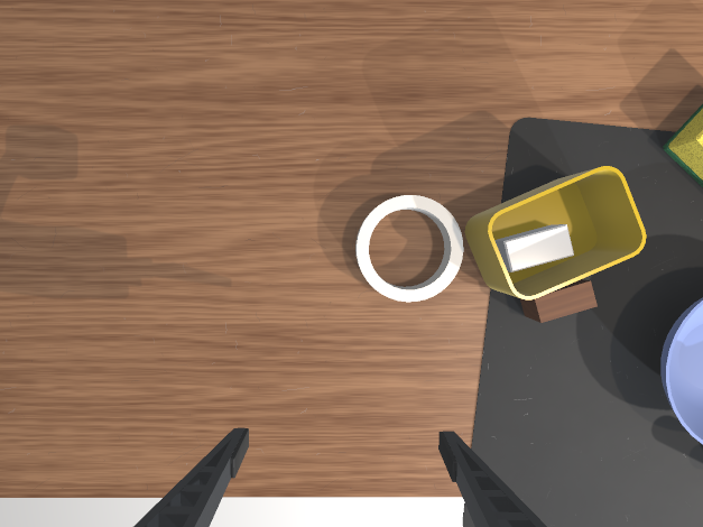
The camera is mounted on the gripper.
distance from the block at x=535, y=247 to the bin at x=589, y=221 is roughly 7.8 cm
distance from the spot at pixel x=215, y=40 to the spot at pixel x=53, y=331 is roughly 32.5 cm
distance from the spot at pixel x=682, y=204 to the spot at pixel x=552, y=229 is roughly 15.0 cm
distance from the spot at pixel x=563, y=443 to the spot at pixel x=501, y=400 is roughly 7.7 cm
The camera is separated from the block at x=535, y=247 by 36.1 cm.
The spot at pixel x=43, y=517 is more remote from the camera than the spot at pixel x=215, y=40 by 90.2 cm.
